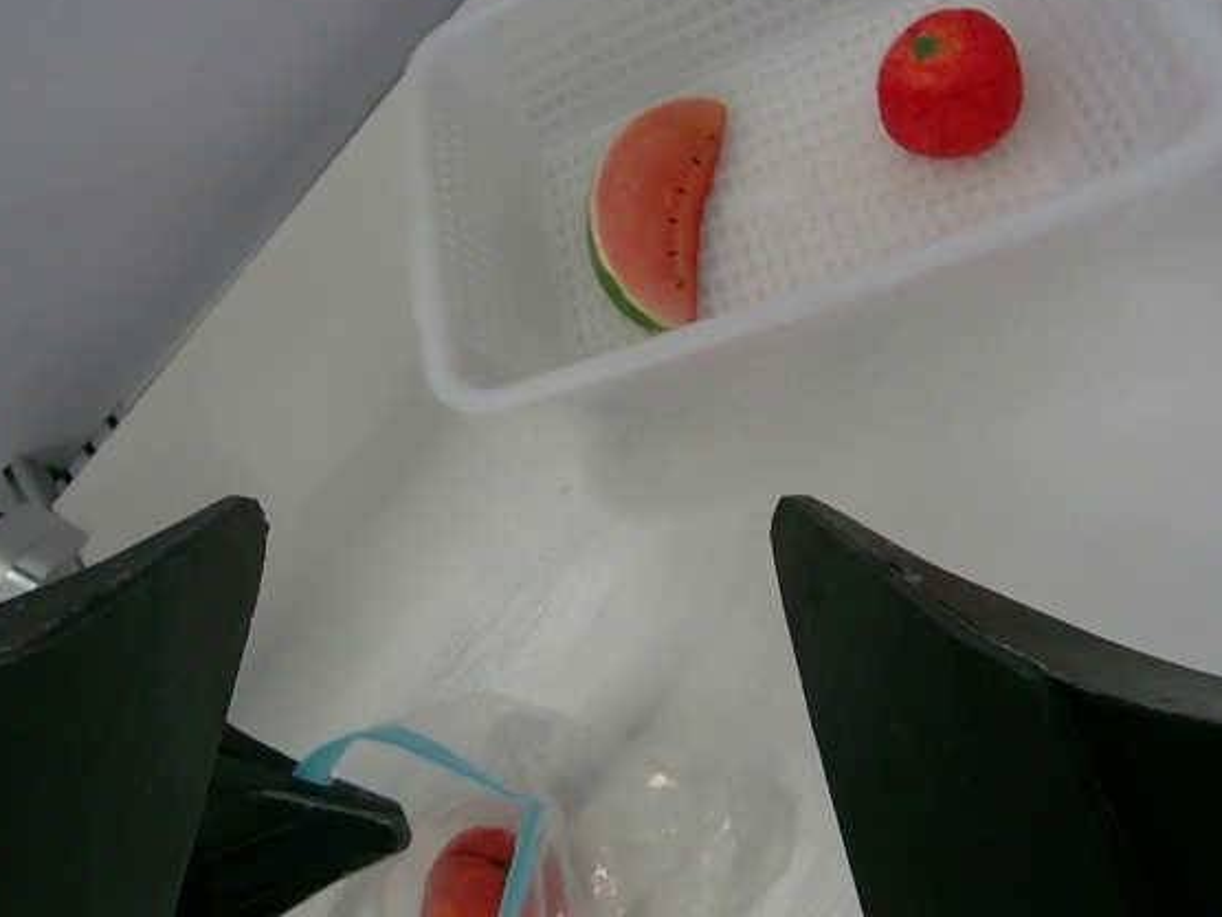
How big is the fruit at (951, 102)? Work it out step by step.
True span: about 6.7 cm
Edges: (951, 9), (951, 157)
Span in pixels = 157 - 9 = 148 px
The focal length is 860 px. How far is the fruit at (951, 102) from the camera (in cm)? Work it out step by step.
Distance from the camera = focal length * true span / span in pixels = 860 * 6.7 / 148 = 38.9 cm
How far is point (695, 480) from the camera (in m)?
0.445
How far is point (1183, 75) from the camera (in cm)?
32.0
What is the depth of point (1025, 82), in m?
0.431
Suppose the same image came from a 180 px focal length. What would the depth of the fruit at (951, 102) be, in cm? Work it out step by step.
Distance from the camera = focal length * true span / span in pixels = 180 * 6.7 / 148 = 8.1 cm
